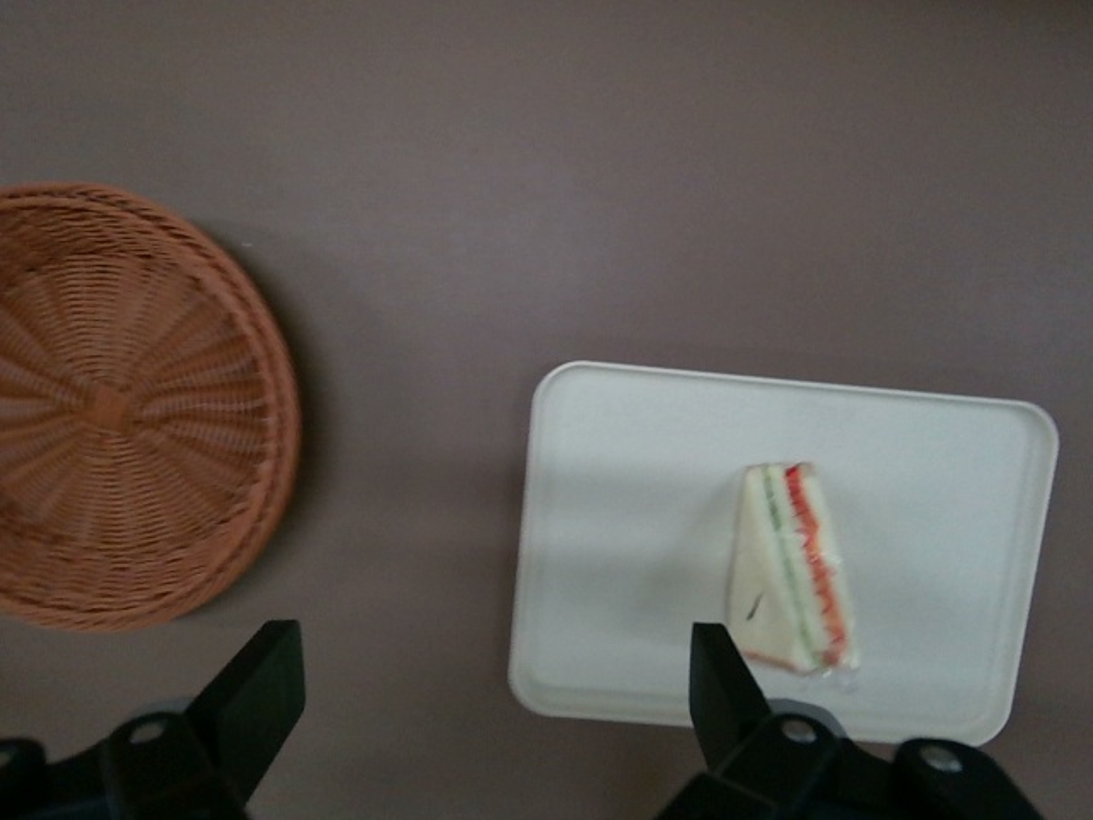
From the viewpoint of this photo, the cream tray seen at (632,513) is 48.6 cm away.
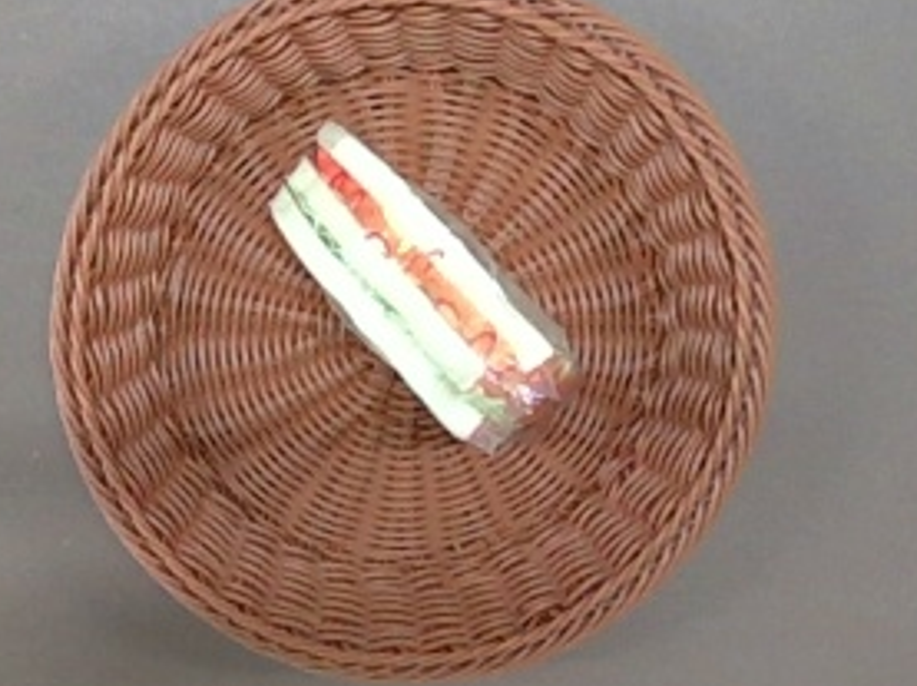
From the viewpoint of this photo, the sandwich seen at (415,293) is 47.2 cm away.
